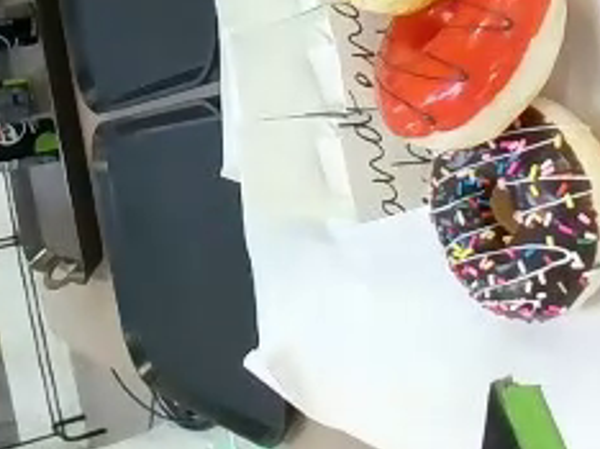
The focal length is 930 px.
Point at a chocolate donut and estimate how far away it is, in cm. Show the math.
Pixel: (524, 203)
Endpoints: (490, 142), (578, 299)
Span in pixels = √((578 - 490)² + (299 - 142)²) = 180 px
Physical span ≈ 7.0 cm
Depth = focal length · physical span / span in pixels = 930 · 7.0 / 180 = 36.2 cm
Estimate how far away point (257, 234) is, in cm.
56.0
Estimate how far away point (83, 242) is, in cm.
100.6
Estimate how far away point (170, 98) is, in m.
0.752
